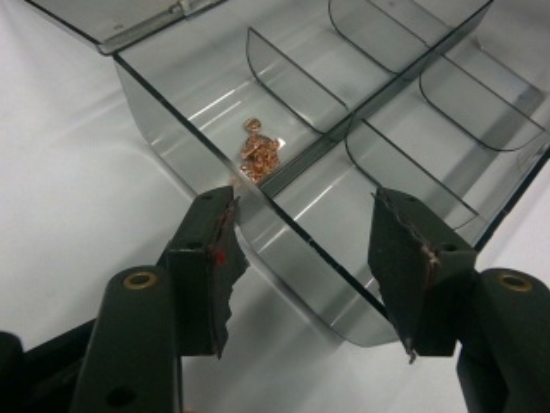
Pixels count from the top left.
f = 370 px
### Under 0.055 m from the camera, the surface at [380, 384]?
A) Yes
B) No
B

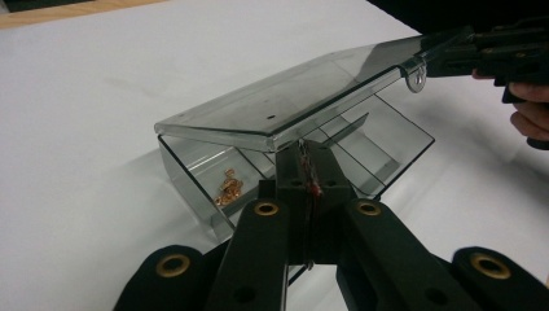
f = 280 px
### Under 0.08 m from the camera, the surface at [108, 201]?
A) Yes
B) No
B

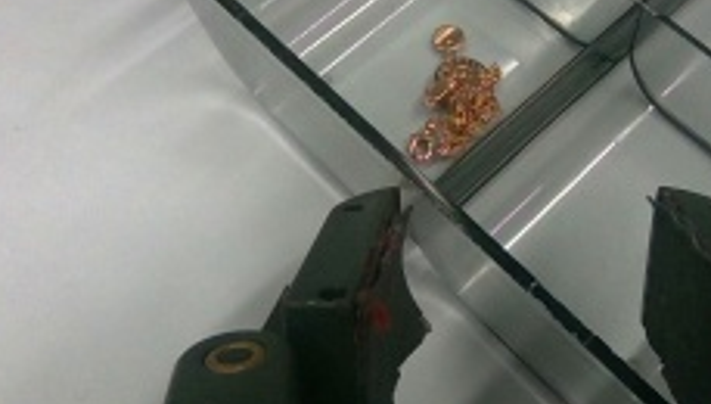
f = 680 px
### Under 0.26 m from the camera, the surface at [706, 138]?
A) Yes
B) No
A

